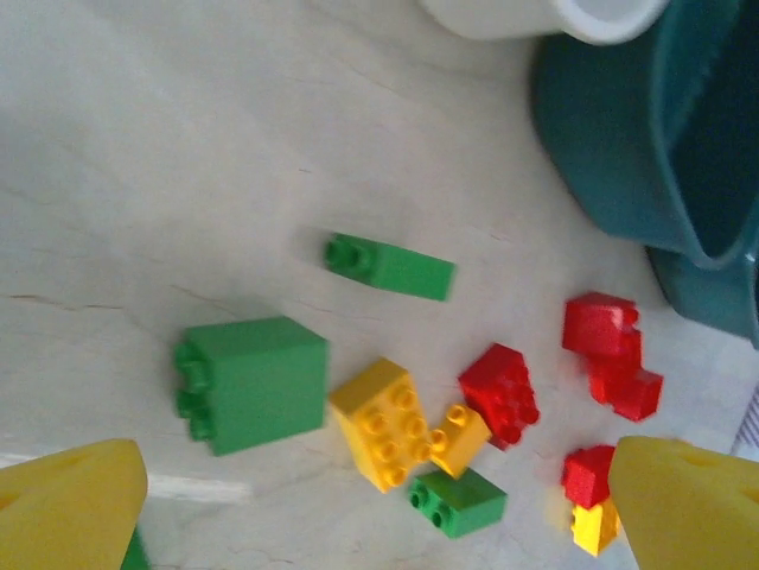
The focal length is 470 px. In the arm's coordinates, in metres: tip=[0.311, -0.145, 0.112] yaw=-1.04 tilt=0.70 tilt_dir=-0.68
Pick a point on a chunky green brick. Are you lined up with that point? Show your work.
Chunky green brick: pixel (254, 374)
Spot straight below the gripper: (250, 371)
Offset right in the image ≈ 0.001 m
Offset up in the image ≈ -0.001 m
Image right, in the arm's axes = (cos(yaw), sin(yaw)) = (cos(-1.04), sin(-1.04)) = (0.506, -0.862)
Image up, in the arm's axes = (-sin(yaw), cos(yaw)) = (0.862, 0.506)
Move = offset right × image right + offset up × image up = 0.001 × (0.506, -0.862) + (-0.001) × (0.862, 0.506) = (0.000, -0.001) m
New position = tip + move = (0.311, -0.145) + (0.000, -0.001) = (0.311, -0.146) m
Distance to move = √(0.000² + (-0.001)²) = 0.001 m
Lined up (within 0.02 m)? 0.001 < 0.02, so yes
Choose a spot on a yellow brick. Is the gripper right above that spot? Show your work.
Yellow brick: pixel (377, 410)
Spot straight below the gripper: (250, 371)
Offset right in the image ≈ 0.057 m
Offset up in the image ≈ -0.035 m
Image right, in the arm's axes = (cos(yaw), sin(yaw)) = (cos(-1.04), sin(-1.04)) = (0.506, -0.862)
Image up, in the arm's axes = (-sin(yaw), cos(yaw)) = (0.862, 0.506)
Move = offset right × image right + offset up × image up = 0.057 × (0.506, -0.862) + (-0.035) × (0.862, 0.506) = (-0.001, -0.067) m
New position = tip + move = (0.311, -0.145) + (-0.001, -0.067) = (0.310, -0.212) m
Distance to move = √((-0.001)² + (-0.067)²) = 0.067 m
Lined up (within 0.02 m)? 0.067 ≥ 0.02, so no
